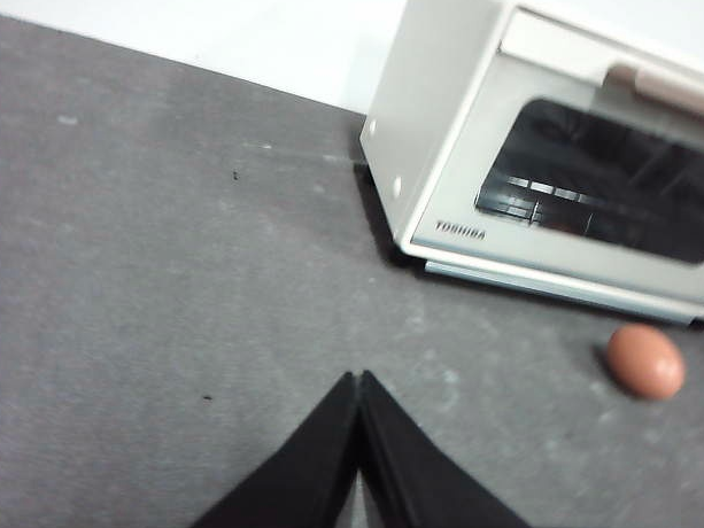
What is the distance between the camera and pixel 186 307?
0.308 metres

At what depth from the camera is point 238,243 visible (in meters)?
0.378

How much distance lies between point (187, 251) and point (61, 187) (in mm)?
101

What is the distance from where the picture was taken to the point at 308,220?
439 mm

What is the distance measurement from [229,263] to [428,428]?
0.169 meters

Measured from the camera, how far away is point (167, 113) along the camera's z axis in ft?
1.715

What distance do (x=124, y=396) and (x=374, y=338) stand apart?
15.4 cm

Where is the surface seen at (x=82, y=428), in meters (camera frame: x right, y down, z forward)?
(-0.116, 0.071, 0.228)

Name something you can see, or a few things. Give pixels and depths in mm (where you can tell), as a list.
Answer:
- egg (646, 360): 374 mm
- oven (534, 156)

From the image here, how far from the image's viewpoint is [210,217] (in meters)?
0.394

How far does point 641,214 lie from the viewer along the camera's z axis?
39.9cm

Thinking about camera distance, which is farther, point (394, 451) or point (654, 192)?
point (654, 192)

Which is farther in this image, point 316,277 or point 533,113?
point 316,277

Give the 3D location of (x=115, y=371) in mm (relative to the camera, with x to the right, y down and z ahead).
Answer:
(-115, 52, 256)

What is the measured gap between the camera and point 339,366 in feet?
1.011

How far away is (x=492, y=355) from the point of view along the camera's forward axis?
367 millimetres

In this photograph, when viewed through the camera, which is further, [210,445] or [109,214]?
[109,214]

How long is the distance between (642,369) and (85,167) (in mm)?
434
